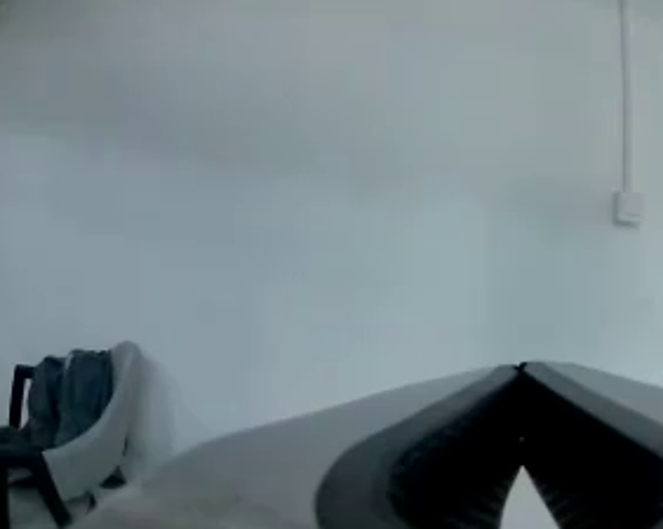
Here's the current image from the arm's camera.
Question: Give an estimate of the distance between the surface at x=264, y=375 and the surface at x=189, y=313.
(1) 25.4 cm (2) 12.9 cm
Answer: (1) 25.4 cm

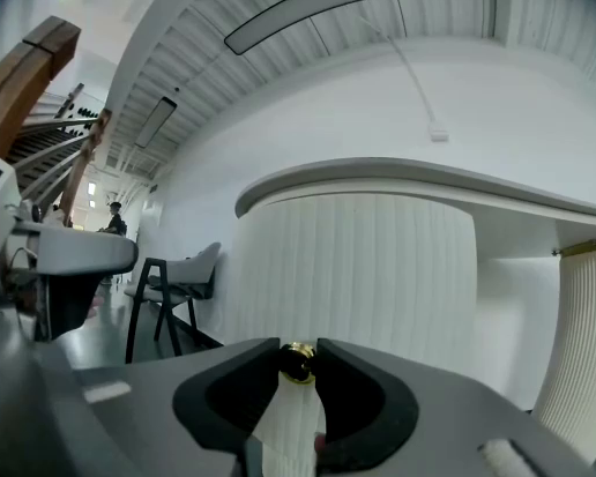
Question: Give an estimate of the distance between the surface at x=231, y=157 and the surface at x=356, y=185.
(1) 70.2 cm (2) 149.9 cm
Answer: (2) 149.9 cm

